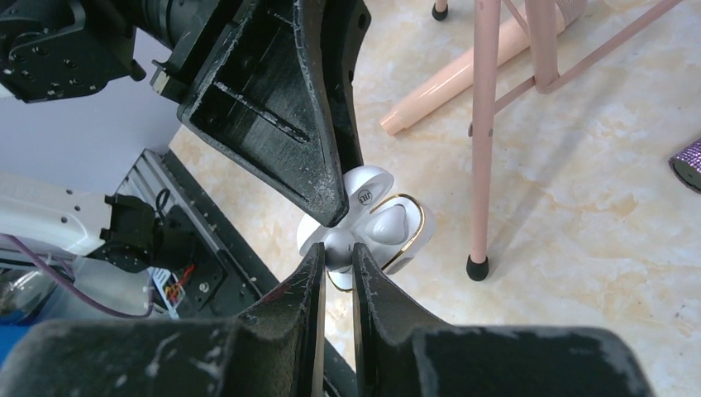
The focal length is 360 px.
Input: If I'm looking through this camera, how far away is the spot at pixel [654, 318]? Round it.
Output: 0.27m or so.
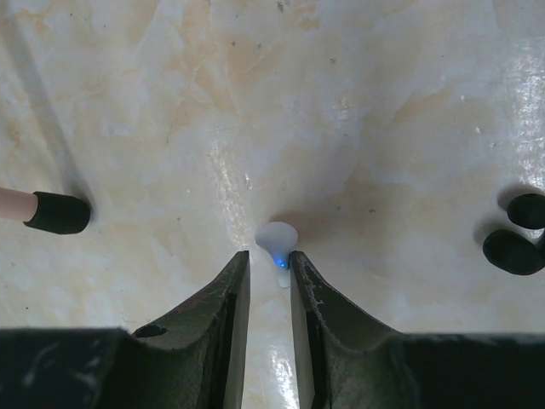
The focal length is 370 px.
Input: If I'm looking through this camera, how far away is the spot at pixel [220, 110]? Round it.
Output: 0.15m or so.
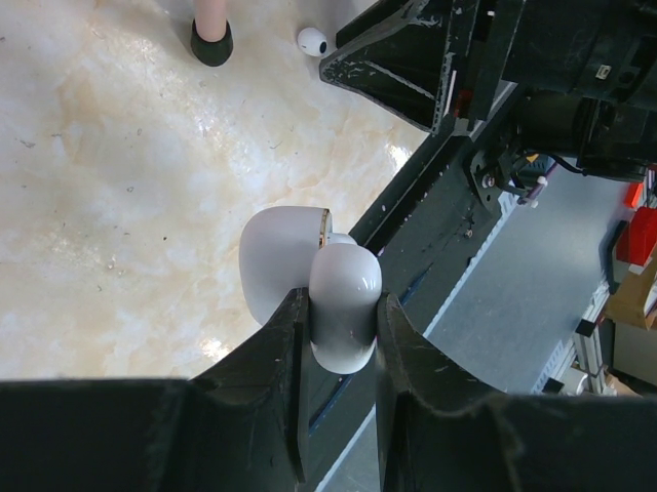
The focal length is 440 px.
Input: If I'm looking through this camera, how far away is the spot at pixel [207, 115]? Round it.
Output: 0.24m or so.
